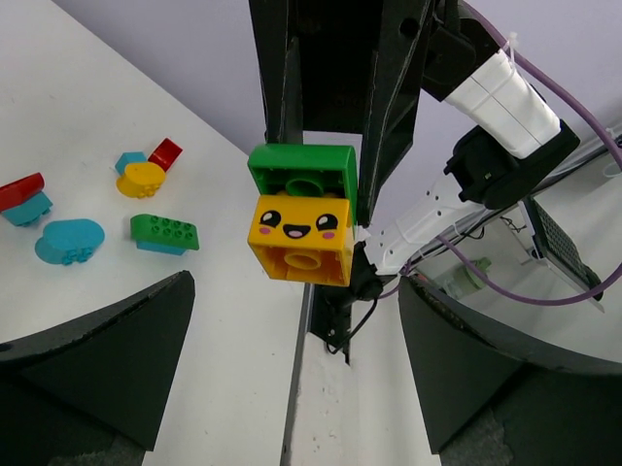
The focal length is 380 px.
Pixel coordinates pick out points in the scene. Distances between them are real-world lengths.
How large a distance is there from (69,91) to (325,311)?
0.54 meters

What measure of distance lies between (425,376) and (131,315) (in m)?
0.09

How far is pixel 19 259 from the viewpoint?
0.40 metres

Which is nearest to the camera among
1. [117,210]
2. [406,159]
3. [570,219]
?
[117,210]

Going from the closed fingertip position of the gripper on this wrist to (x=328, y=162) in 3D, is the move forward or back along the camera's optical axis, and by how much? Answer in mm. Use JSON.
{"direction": "back", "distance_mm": 34}

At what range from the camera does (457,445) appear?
91mm

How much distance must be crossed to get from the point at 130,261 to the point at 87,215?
0.08m

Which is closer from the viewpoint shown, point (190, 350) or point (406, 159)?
point (190, 350)

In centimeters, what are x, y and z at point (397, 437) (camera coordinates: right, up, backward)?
(15.4, -35.8, -66.7)

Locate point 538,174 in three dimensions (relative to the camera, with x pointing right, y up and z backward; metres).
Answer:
(0.268, 0.072, -0.441)

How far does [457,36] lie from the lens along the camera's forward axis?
0.837 ft

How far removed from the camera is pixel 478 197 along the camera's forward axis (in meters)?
0.47

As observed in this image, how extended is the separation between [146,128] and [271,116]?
56.7 centimetres

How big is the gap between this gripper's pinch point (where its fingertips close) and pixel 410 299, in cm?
4.4

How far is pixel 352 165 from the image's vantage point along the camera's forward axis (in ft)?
0.40

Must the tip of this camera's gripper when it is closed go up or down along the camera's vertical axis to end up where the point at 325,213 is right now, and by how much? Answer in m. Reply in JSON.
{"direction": "up", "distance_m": 0.025}

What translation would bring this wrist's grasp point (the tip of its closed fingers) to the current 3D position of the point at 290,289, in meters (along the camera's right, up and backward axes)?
(-0.028, -0.078, -0.521)

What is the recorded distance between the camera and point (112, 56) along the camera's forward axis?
26.78 inches

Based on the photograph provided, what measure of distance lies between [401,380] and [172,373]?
28.47 inches

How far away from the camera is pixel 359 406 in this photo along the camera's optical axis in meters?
0.64

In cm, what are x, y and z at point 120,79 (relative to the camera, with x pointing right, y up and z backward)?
(-33.4, 27.6, -66.4)

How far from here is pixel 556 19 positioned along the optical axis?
654mm

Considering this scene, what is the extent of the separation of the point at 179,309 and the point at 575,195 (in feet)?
3.71

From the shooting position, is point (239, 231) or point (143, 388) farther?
point (239, 231)

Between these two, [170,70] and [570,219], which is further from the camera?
[570,219]

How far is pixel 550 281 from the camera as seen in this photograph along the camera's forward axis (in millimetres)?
1157

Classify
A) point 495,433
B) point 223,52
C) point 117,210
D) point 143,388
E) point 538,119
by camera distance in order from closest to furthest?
point 495,433 < point 143,388 < point 538,119 < point 117,210 < point 223,52
